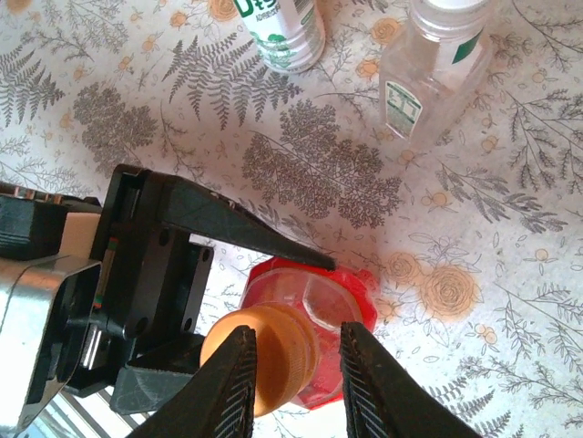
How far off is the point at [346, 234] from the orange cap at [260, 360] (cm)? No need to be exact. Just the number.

23

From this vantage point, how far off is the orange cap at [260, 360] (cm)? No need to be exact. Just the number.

10

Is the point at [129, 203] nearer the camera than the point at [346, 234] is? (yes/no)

Yes

